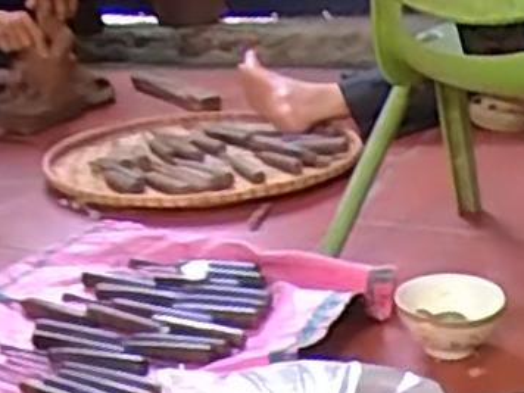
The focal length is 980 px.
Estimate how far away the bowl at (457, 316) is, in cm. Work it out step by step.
Edge pixels: (394, 302), (507, 302)
Actual size ≈ 11.4 cm
Apparent size = 507 − 394 = 113 px
Depth = focal length × actual size / apparent size = 980 × 11.4 / 113 = 98.9 cm
